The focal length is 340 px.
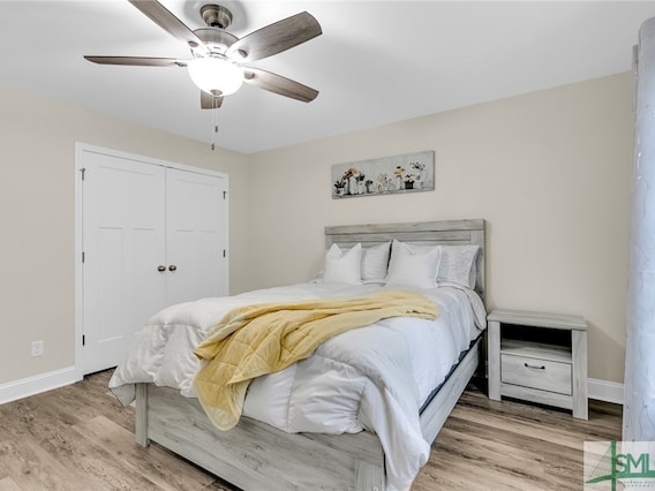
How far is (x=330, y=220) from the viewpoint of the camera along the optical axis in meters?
3.87

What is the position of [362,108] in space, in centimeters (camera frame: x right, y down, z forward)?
(32, -123, 307)

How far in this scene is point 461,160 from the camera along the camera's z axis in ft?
10.0

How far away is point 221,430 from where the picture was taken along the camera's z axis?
60.4 inches

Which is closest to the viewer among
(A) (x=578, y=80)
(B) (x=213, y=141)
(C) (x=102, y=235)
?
(A) (x=578, y=80)

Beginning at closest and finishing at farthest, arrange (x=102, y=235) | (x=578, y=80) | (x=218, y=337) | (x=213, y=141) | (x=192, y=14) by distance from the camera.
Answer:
(x=218, y=337), (x=192, y=14), (x=578, y=80), (x=102, y=235), (x=213, y=141)

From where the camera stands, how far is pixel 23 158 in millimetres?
2743

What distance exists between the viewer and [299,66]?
7.72ft

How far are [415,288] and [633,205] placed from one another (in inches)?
57.5

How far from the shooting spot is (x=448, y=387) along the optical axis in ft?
6.31

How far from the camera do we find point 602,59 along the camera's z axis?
7.39ft

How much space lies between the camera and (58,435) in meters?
2.11

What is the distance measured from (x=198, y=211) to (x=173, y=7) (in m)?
2.46

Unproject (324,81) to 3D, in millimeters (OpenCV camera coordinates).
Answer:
(-19, -1239, 2571)

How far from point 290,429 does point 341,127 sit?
2983 millimetres

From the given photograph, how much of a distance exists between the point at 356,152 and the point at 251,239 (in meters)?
1.86

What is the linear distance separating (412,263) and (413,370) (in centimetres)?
142

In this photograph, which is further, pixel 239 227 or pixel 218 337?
pixel 239 227

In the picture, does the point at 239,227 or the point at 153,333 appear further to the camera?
the point at 239,227

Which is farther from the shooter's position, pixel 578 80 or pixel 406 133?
pixel 406 133

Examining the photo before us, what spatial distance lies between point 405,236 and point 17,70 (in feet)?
10.7

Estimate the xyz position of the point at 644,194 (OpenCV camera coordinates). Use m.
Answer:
(1.28, -0.21, 1.35)

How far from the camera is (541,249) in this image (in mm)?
2686
